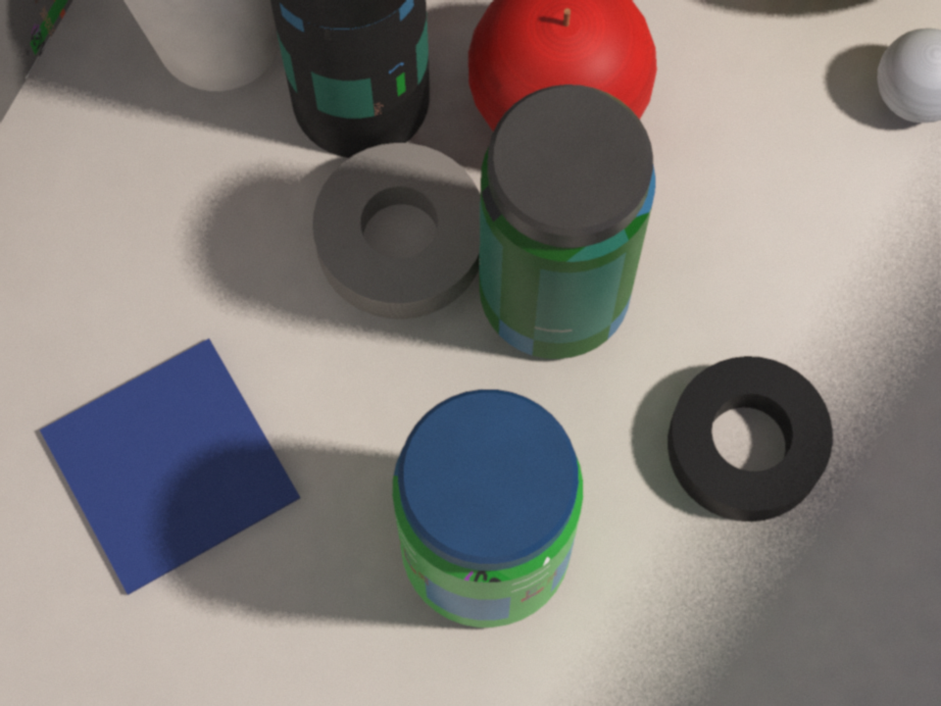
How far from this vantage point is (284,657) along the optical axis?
0.732m

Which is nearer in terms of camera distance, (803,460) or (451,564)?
(451,564)

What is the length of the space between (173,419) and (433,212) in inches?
5.41

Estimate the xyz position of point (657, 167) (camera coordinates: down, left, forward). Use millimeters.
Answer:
(-79, -80, 799)

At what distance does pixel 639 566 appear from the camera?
0.744 meters

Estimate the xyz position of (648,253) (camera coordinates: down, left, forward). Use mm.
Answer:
(-42, -75, 786)

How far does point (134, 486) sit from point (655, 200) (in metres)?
0.248

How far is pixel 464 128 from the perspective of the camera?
805 millimetres

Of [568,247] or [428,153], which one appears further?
[428,153]

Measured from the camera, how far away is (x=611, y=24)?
0.744 metres

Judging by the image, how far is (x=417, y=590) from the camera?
73.0cm

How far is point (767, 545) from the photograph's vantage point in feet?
2.449

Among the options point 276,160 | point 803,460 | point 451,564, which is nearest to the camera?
point 451,564

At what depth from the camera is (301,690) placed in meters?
0.728

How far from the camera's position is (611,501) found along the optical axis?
0.752 m

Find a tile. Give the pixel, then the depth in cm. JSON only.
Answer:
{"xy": [169, 466], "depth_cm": 75.4}

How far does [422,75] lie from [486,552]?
0.229 metres

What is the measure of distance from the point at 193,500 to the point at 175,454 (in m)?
0.021
